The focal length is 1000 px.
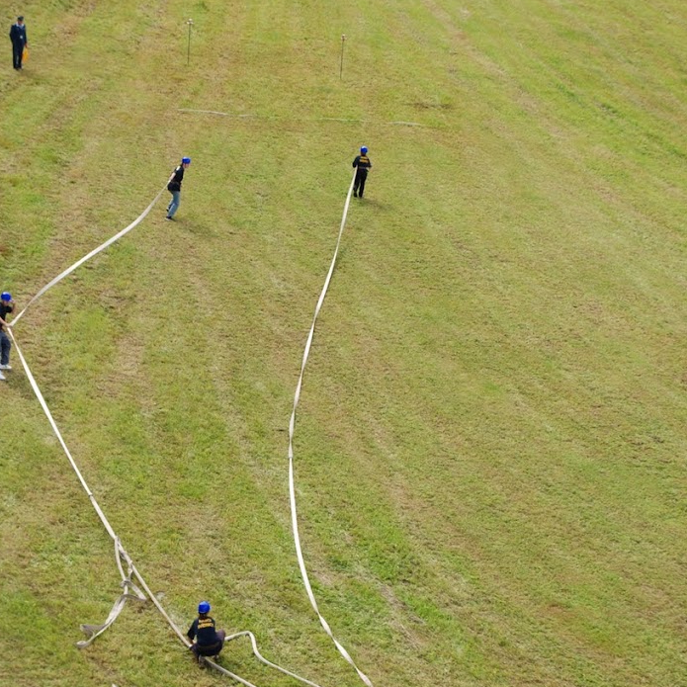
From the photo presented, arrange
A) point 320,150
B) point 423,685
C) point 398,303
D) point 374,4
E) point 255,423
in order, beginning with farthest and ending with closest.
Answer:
1. point 374,4
2. point 320,150
3. point 398,303
4. point 255,423
5. point 423,685

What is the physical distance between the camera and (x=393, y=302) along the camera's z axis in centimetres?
2684

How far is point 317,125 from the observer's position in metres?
35.5

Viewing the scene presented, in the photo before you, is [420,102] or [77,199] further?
[420,102]

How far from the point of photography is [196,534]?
18.1 meters

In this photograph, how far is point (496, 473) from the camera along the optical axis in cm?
2149

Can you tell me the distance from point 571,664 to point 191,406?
9.26 m

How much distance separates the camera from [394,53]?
136 ft

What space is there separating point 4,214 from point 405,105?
56.2 ft

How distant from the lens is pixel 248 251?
90.8 feet

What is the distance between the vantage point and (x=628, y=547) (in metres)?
20.3

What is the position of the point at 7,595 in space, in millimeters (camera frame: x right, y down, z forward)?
(-5460, 4096, 15973)

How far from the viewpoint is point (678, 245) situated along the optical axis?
3251 centimetres

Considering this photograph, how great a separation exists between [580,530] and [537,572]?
1786mm

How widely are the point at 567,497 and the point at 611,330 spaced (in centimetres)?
763

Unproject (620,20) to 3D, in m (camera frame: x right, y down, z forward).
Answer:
(12.70, -14.85, 47.11)

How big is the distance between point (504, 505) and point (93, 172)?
16199 millimetres

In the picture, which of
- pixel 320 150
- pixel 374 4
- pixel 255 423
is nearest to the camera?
pixel 255 423

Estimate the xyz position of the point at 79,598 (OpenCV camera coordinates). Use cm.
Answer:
(-436, 422, 1630)

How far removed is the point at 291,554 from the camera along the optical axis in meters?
18.2

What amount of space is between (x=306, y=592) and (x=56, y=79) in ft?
76.0

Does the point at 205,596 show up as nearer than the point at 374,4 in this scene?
Yes

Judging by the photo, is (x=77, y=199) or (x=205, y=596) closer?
(x=205, y=596)
